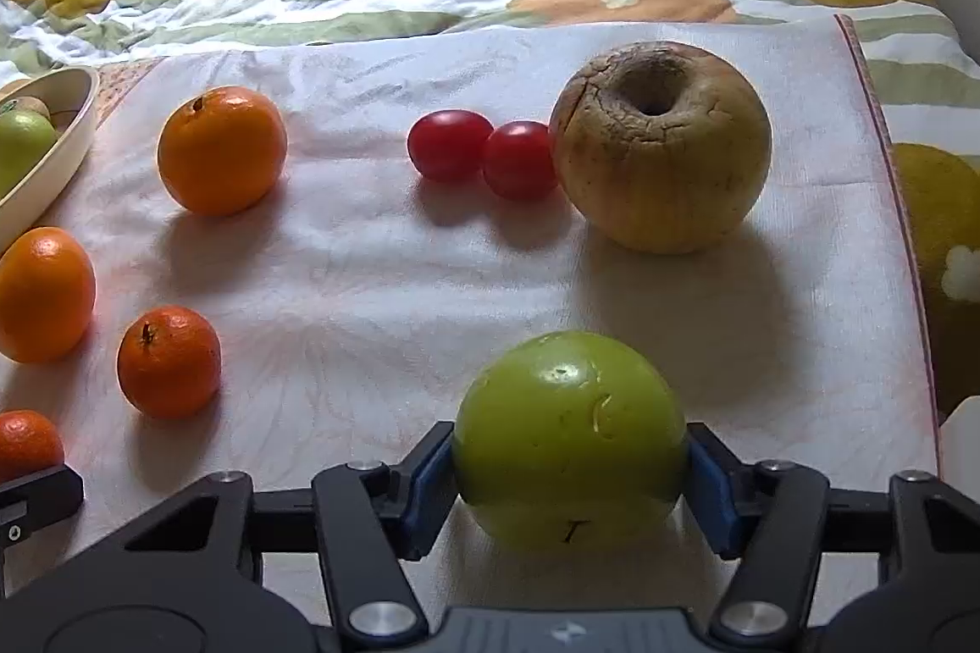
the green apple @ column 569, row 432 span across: 5 centimetres.
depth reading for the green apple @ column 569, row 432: 11 centimetres.
